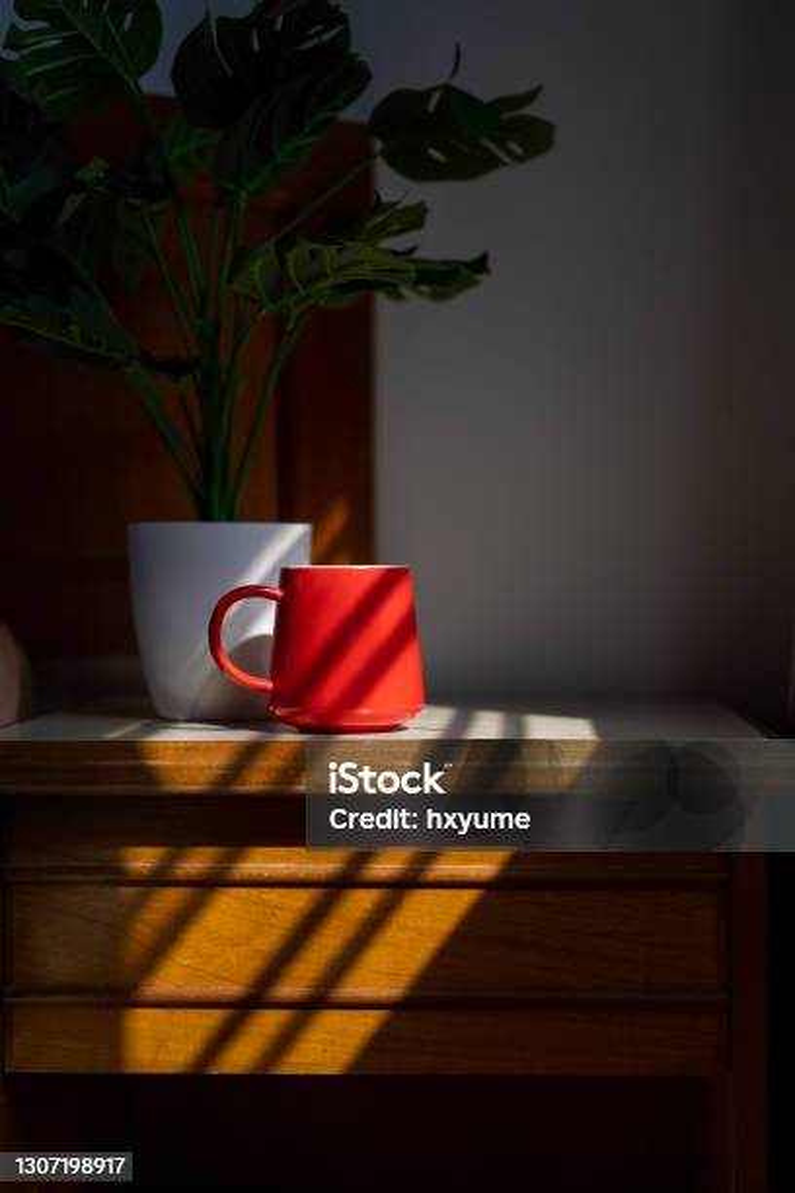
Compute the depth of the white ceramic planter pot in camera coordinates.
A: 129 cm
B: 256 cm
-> A
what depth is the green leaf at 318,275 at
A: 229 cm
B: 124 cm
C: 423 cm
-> B
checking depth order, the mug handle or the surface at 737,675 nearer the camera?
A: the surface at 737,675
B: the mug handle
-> B
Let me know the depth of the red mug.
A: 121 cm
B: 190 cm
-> A
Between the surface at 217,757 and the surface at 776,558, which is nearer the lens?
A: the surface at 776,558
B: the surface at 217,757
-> B
